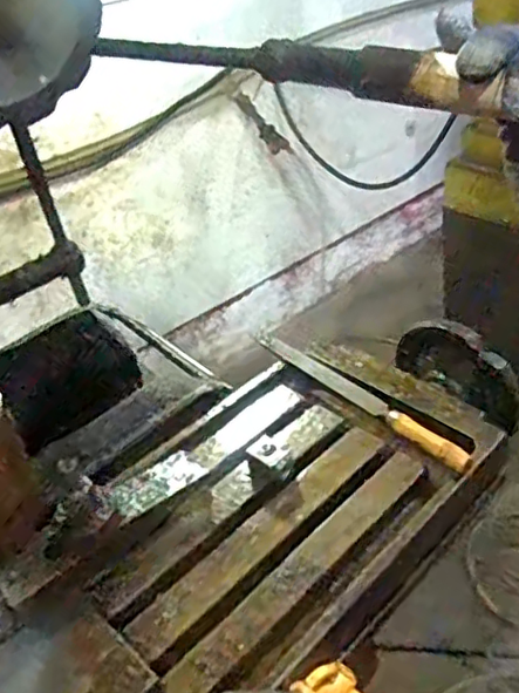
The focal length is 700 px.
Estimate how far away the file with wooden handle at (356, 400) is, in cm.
66.4
